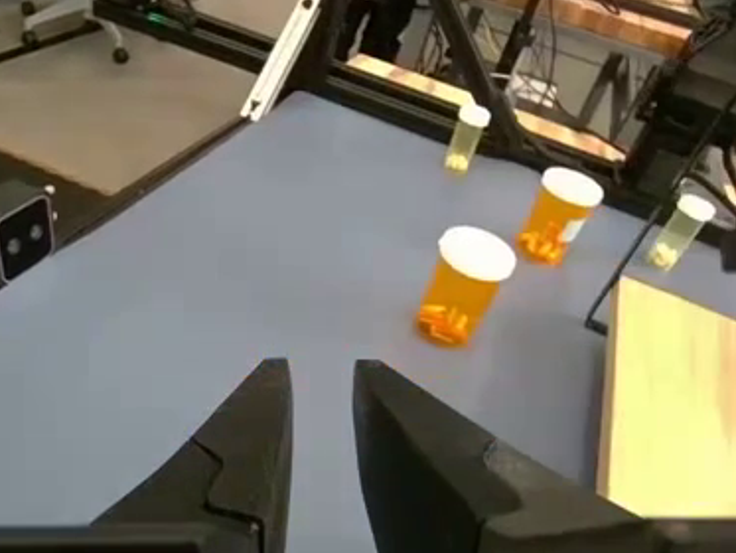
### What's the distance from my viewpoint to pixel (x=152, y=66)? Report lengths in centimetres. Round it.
Approx. 262 centimetres.

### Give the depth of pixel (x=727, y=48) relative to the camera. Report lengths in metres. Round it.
Approx. 0.58 metres.

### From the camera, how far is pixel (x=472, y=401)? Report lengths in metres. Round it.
Approx. 0.40 metres.

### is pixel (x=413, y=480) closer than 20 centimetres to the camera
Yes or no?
Yes.

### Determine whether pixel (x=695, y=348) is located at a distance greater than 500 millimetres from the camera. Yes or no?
No.

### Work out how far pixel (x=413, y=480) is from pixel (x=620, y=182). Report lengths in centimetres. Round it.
Approx. 65 centimetres.

